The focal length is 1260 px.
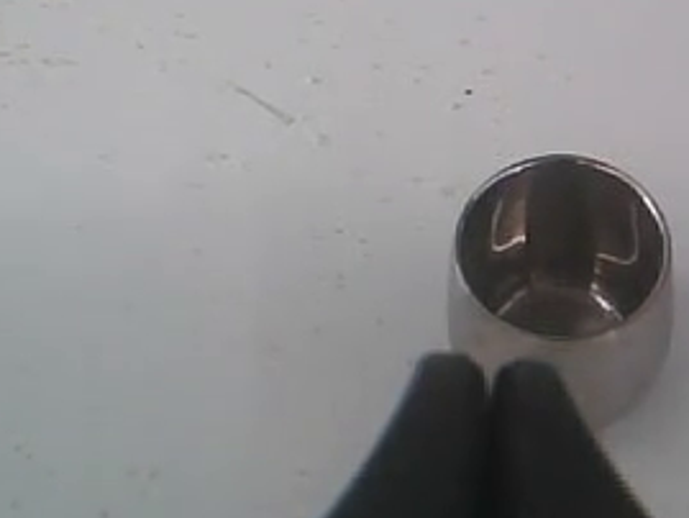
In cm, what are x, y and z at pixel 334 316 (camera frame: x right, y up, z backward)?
(-0.3, -2.1, -46.6)

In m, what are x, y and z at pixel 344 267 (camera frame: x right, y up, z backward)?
(0.000, -0.003, -0.477)

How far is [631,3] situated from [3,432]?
29.9 cm

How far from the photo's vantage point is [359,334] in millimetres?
461

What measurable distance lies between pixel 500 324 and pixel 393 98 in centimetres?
16.6

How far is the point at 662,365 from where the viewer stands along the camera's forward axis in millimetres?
430

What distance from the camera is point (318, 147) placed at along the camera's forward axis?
51.0 cm

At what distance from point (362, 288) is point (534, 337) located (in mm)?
109

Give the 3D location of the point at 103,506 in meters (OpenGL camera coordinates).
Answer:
(-0.077, -0.079, -0.439)

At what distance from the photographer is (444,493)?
0.092 meters

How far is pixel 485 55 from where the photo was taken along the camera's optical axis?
0.525 m

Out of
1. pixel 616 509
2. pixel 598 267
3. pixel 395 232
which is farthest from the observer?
pixel 395 232

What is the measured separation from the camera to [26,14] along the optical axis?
572 millimetres

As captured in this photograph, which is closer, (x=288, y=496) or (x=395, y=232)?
(x=288, y=496)

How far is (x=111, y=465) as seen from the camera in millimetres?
446

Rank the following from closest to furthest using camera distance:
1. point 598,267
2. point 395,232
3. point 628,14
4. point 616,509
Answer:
point 616,509
point 598,267
point 395,232
point 628,14

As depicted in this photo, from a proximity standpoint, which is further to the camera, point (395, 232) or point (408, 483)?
point (395, 232)

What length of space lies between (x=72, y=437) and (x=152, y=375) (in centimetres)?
3.2

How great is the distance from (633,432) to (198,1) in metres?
0.274

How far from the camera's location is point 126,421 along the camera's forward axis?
45.4cm

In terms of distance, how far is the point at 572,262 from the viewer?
1.422 feet

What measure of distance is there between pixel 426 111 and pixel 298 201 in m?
0.065
